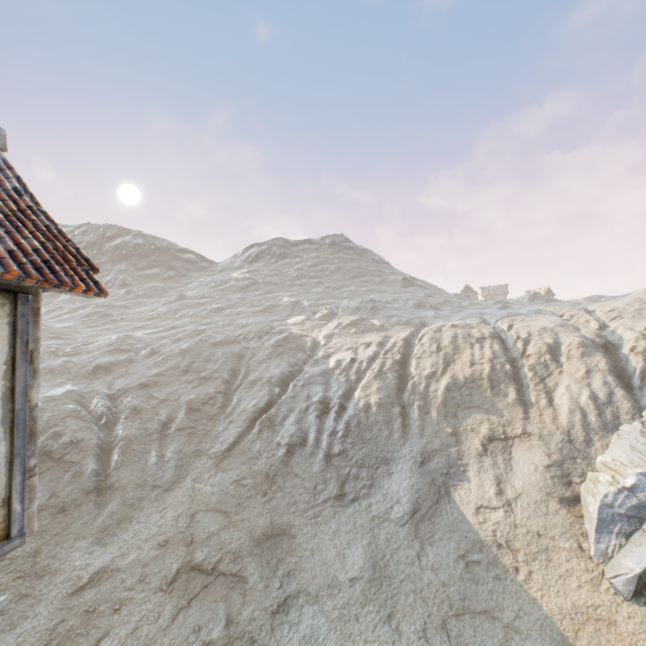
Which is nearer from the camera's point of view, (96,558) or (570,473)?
(96,558)

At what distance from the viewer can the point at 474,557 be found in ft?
47.6

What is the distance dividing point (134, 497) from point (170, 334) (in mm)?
28720

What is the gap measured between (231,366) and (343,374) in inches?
483

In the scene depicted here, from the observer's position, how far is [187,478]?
2055 centimetres

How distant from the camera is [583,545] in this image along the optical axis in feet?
45.8

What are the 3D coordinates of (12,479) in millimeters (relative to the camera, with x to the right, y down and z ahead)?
(-3463, 1751, 3604)

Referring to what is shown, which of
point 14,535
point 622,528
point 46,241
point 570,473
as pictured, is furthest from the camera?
point 570,473

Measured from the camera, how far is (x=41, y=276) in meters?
3.70

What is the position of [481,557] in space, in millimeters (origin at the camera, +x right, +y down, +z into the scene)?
(7121, 10512, 14469)

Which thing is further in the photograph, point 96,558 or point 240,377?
point 240,377

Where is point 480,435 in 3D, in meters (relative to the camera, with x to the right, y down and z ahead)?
(10.57, 7.53, 21.61)

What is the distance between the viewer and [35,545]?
15844 mm

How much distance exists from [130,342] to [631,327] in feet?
174

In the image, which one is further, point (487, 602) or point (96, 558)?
point (96, 558)

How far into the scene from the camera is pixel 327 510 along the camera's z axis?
1791 cm

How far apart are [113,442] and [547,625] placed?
84.3 feet

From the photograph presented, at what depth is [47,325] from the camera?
47.0m

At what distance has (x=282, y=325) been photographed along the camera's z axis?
4897cm

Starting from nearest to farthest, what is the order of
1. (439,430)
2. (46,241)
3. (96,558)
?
(46,241) → (96,558) → (439,430)

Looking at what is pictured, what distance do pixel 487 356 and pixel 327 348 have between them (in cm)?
1700

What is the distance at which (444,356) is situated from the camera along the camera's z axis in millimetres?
31250

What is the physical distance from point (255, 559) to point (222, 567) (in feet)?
5.01
